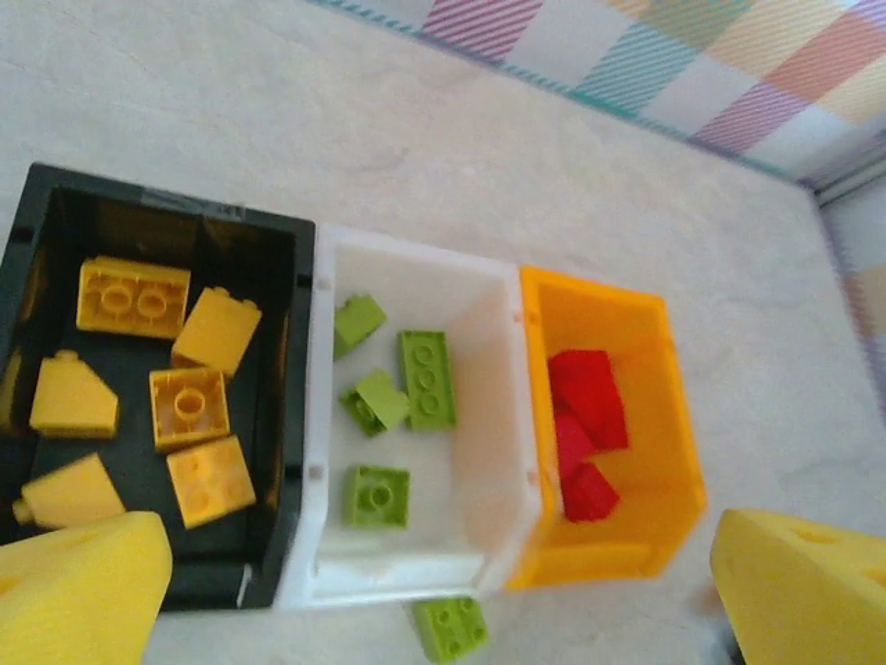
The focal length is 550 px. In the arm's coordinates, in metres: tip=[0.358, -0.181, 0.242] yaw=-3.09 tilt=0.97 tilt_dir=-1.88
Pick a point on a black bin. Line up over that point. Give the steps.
Black bin: pixel (298, 360)
Spot straight below the gripper: (254, 563)
Gap right in the image ≈ 0.003 m
Gap up in the image ≈ 0.084 m
Image right, in the arm's axes = (cos(yaw), sin(yaw)) = (cos(-3.09), sin(-3.09)) = (-0.999, -0.052)
Image up, in the arm's axes = (-sin(yaw), cos(yaw)) = (0.052, -0.999)
Move = gap right · image right + gap up · image up = 0.003 · (-0.999, -0.052) + 0.084 · (0.052, -0.999) = (0.001, -0.084) m
New position = tip + move = (0.358, -0.181) + (0.001, -0.084) = (0.359, -0.265) m
Length of the move = √(0.001² + (-0.084)²) = 0.084 m
Already lined up (within 0.02 m)? 0.084 ≥ 0.02, so no
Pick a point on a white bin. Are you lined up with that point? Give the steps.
White bin: pixel (504, 459)
Spot straight below the gripper: (254, 563)
Gap right in the image ≈ 0.122 m
Gap up in the image ≈ 0.054 m
Image right, in the arm's axes = (cos(yaw), sin(yaw)) = (cos(-3.09), sin(-3.09)) = (-0.999, -0.052)
Image up, in the arm's axes = (-sin(yaw), cos(yaw)) = (0.052, -0.999)
Move = gap right · image right + gap up · image up = 0.122 · (-0.999, -0.052) + 0.054 · (0.052, -0.999) = (-0.119, -0.060) m
New position = tip + move = (0.358, -0.181) + (-0.119, -0.060) = (0.239, -0.241) m
Length of the move = √((-0.119)² + (-0.060)²) = 0.133 m
Lined up (within 0.02 m)? 0.133 ≥ 0.02, so no
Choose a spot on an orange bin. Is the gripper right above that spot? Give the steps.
Orange bin: pixel (665, 417)
Spot straight below the gripper: (254, 563)
Gap right in the image ≈ 0.241 m
Gap up in the image ≈ 0.089 m
Image right, in the arm's axes = (cos(yaw), sin(yaw)) = (cos(-3.09), sin(-3.09)) = (-0.999, -0.052)
Image up, in the arm's axes = (-sin(yaw), cos(yaw)) = (0.052, -0.999)
Move = gap right · image right + gap up · image up = 0.241 · (-0.999, -0.052) + 0.089 · (0.052, -0.999) = (-0.236, -0.101) m
New position = tip + move = (0.358, -0.181) + (-0.236, -0.101) = (0.122, -0.282) m
Length of the move = √((-0.236)² + (-0.101)²) = 0.257 m
Lined up (within 0.02 m)? 0.257 ≥ 0.02, so no
